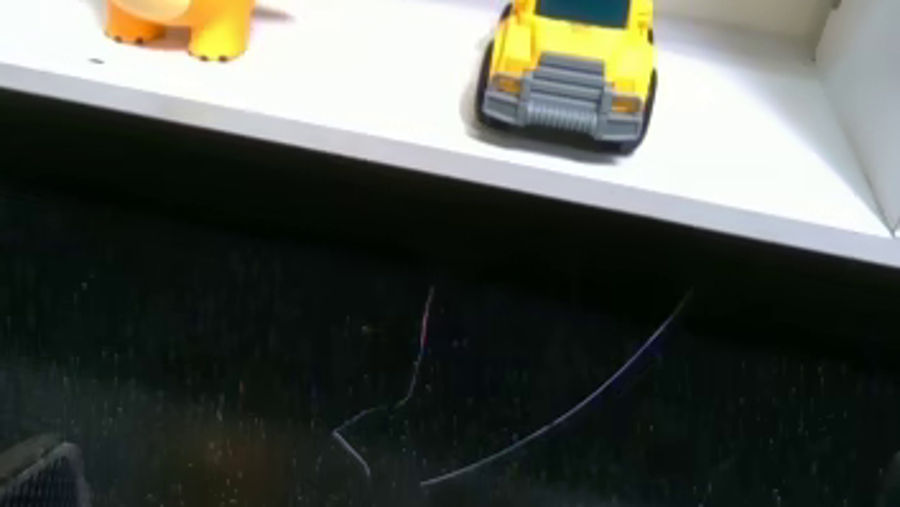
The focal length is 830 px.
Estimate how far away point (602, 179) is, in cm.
29.8
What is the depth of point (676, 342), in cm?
37.1
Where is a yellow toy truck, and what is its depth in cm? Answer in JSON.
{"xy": [569, 64], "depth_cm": 28.1}
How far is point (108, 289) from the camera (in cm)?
36.1
